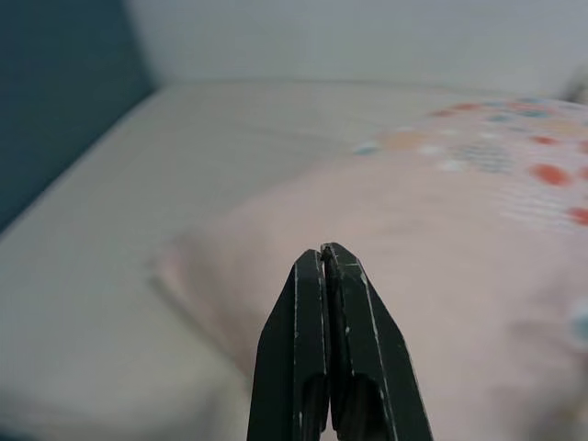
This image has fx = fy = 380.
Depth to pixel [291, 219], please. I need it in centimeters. 37.8 centimeters
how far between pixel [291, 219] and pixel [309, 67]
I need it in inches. 26.6 inches
